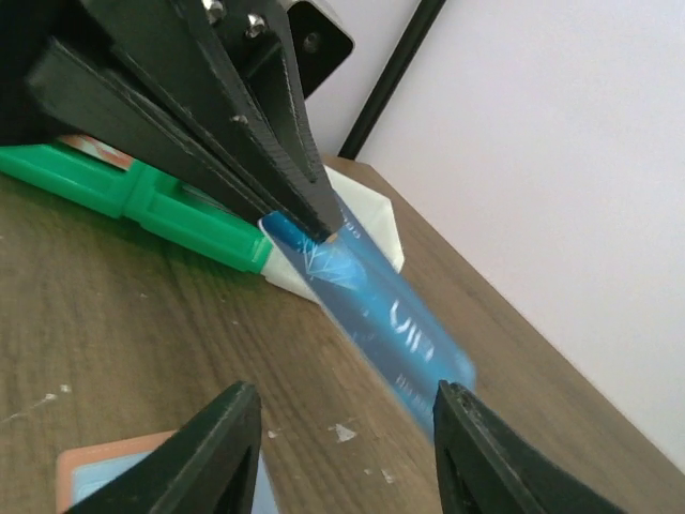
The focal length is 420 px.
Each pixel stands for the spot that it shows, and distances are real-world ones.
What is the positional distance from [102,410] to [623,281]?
0.609 m

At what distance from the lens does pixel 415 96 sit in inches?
31.48

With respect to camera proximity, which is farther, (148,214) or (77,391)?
(148,214)

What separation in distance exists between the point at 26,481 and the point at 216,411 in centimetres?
19.0

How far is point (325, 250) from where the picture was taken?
0.378ft

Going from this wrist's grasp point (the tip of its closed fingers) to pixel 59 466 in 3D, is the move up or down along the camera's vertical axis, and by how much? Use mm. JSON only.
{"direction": "down", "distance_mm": 69}

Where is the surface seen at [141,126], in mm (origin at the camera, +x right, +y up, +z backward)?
(-48, 31, -100)

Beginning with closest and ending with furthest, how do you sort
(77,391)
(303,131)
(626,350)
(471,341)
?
(303,131) → (77,391) → (471,341) → (626,350)

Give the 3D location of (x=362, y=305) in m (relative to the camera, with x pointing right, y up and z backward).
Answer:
(0.006, -0.013, -0.111)

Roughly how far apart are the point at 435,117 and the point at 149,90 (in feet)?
2.420

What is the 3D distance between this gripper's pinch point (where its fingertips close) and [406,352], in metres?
0.025

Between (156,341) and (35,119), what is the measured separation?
20.9cm

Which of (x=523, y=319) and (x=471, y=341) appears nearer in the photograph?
(x=471, y=341)

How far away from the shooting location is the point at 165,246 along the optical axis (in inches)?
14.65

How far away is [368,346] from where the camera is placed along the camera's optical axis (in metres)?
0.110

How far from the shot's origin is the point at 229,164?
0.104 meters

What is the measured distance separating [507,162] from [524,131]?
0.171 ft

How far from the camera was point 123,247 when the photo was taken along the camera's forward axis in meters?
0.346

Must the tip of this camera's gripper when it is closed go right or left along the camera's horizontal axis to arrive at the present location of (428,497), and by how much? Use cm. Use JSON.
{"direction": "right", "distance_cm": 6.2}

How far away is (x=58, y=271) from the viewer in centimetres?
29.6

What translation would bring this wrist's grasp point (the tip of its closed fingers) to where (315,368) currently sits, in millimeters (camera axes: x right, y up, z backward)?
(-22, -58, -250)

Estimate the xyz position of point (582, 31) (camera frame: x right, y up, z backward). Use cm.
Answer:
(34.2, 31.8, -58.3)

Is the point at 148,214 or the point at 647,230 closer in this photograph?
the point at 148,214

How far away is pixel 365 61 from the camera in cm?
78.8

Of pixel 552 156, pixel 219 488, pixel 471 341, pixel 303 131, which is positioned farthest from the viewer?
pixel 552 156

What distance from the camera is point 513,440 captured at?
65 millimetres

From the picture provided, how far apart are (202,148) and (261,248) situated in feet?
0.856
